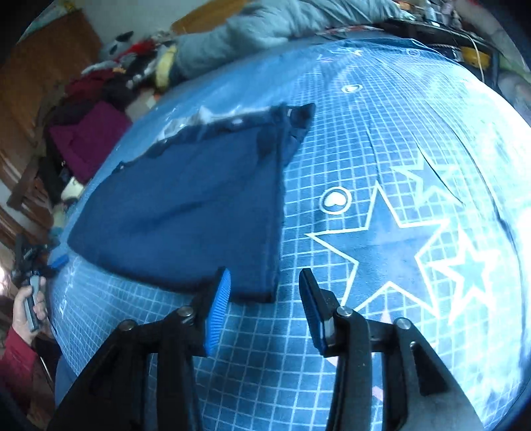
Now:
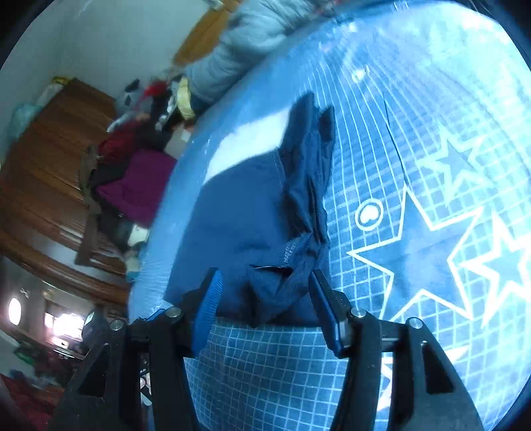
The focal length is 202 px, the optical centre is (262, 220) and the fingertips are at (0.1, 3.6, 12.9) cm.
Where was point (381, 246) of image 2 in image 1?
[346, 232]
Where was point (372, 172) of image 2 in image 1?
[345, 166]
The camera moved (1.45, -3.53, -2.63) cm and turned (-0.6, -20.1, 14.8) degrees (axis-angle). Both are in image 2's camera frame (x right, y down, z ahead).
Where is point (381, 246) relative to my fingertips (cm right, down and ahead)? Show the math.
Match in image 1: (346, 232)
Lens distortion: too large to triangulate
Depth by eye: about 14.1 cm
Right of the camera: about 9.6 cm
Down from the camera: about 2.1 cm
Offset = (right, down, depth) - fingertips = (9.6, 2.1, 14.1) - (0.1, 3.6, 12.9) = (9.5, -1.5, 1.2) cm
Between the fingers? no
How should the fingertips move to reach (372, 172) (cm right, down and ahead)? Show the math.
Match in image 1: (345, 166)
Lens distortion: large, but it mostly cancels out here
Corrected for the turn = (345, 166) rotated by (0.6, 20.1, -14.8) degrees = (423, 116)
Parallax in y = 116 - 172 = -56 px
Pixels from centre = 116 - 220 = -104 px
Depth = (focal length * move down - pixels from centre * move ahead) / parallax = (202 * (-3.53) - (-104) * (-2.63)) / (-56) = (-713.06 - 273.52) / (-56) = -986.58 / (-56) = 17.6 cm
Right of the camera: about 11.0 cm
Down from the camera: about -4.8 cm
Offset = (right, down, depth) - fingertips = (11.0, -4.8, 17.6) - (0.1, 3.6, 12.9) = (10.9, -8.4, 4.7) cm
Between the fingers? no
